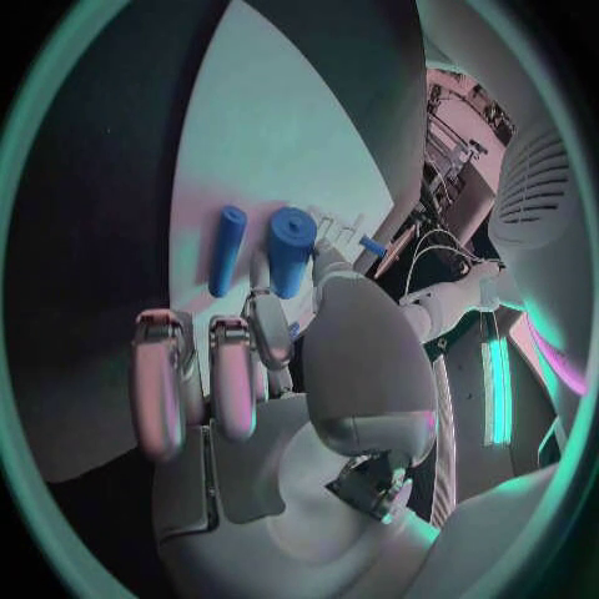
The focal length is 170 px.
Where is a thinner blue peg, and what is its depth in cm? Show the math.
Position in the image: (228, 250)
Edge pixels: (214, 296), (236, 207)
Size in pixels = √((236 - 214)² + (296 - 207)²) = 92 px
Real size ≈ 4.9 cm
Distance from the camera = focal length × real size / size in pixels = 170 × 4.9 / 92 = 9.1 cm
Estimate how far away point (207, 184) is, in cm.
6.8
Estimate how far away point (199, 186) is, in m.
0.066
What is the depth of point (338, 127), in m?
0.095
